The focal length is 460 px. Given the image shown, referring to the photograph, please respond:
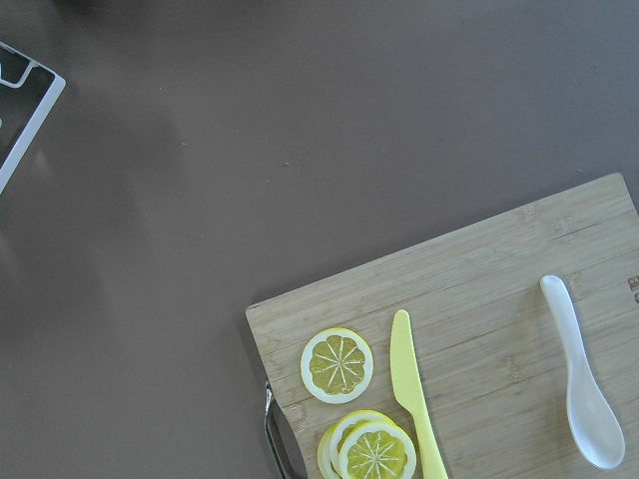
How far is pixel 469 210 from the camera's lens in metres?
0.39

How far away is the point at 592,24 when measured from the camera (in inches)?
15.92

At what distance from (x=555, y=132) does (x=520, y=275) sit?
0.428 ft

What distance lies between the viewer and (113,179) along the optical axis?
0.40 m

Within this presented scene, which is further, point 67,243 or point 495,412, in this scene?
point 67,243

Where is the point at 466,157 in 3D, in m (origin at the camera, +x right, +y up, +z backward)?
(0.126, 0.073, -0.398)

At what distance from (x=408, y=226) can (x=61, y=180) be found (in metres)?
0.30

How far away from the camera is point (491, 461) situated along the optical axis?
0.36 metres

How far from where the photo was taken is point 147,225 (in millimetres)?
394

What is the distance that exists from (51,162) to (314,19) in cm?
25.8

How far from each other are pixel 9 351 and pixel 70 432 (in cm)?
8.5

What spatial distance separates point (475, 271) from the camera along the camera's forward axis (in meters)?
0.38

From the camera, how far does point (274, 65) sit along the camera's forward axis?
40.3 centimetres

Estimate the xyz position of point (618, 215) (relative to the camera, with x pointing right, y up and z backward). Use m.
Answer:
(0.244, 0.022, -0.379)

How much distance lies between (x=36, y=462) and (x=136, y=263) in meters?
0.18

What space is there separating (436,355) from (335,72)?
253 mm

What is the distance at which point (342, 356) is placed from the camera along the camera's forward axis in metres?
0.37

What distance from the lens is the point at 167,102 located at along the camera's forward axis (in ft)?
1.32

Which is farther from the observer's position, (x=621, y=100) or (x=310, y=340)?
(x=621, y=100)

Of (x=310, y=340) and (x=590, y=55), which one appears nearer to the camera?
(x=310, y=340)

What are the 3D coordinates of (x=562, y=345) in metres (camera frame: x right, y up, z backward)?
(0.194, -0.083, -0.371)
